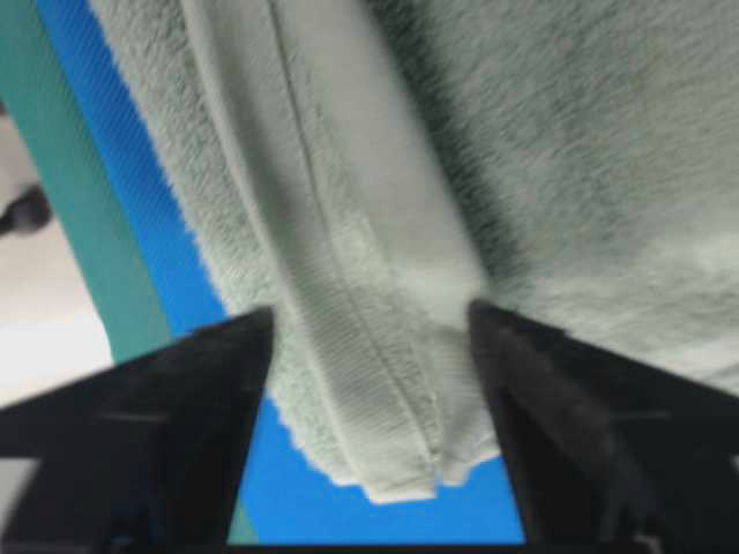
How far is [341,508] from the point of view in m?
0.238

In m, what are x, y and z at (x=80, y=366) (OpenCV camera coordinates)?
(-0.086, 0.024, 0.228)

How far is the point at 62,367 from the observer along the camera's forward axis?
0.750 ft

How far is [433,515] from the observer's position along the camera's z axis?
235mm

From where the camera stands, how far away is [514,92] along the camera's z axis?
16.3cm

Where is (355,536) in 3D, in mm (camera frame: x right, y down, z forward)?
(-3, 81, 244)

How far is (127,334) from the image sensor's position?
211 mm

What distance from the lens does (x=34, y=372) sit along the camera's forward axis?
231mm

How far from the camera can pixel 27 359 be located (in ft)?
0.751

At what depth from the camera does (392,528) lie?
23.9 cm

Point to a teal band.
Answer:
[81,230]
